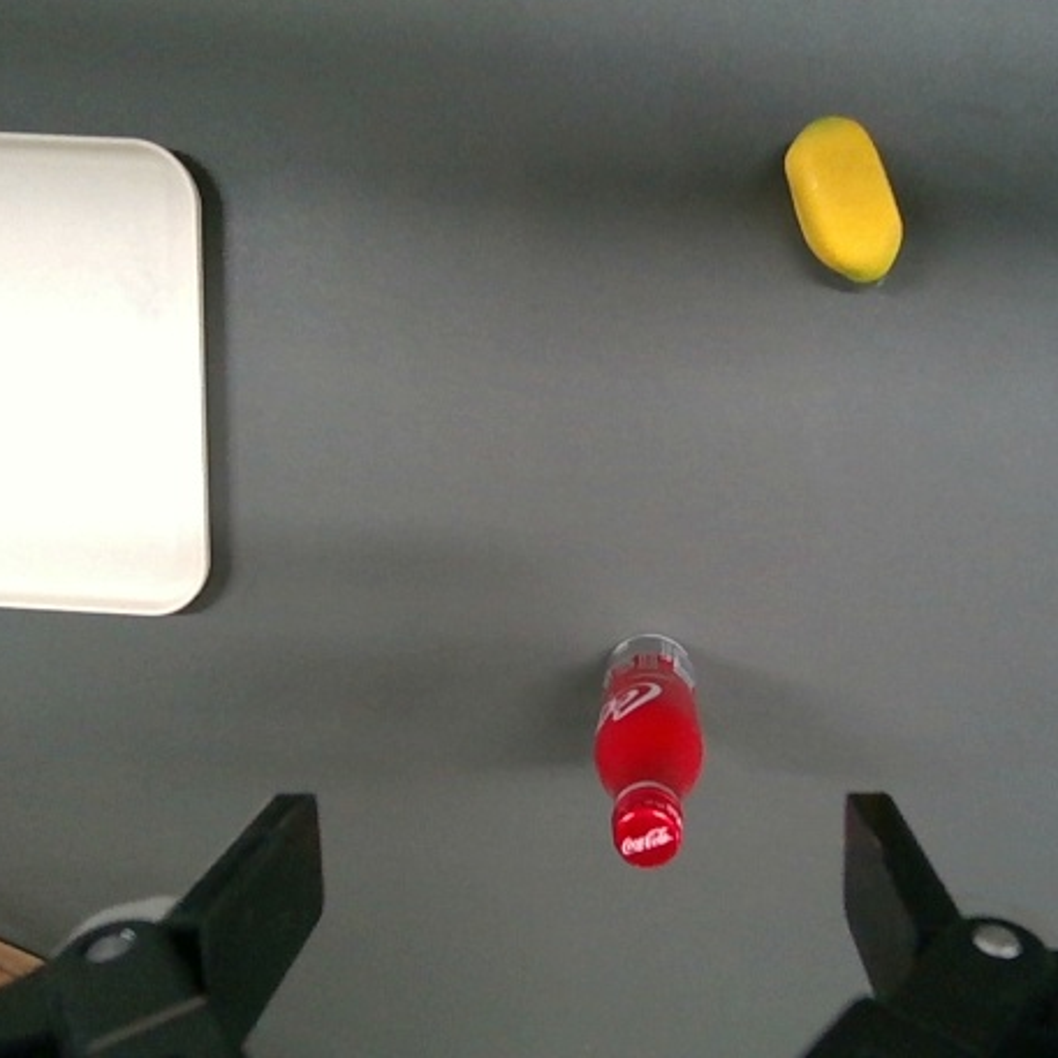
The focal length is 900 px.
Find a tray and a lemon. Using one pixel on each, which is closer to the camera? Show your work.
Tray: pixel (28, 364), depth ~ 50.7 cm
Lemon: pixel (843, 200), depth ~ 44.2 cm
Compare the depths: 44.2 < 50.7
Closer: lemon
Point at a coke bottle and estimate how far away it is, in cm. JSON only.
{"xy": [647, 748], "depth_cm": 39.2}
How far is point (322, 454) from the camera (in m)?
0.513
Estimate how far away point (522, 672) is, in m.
0.530
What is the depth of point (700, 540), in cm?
51.6
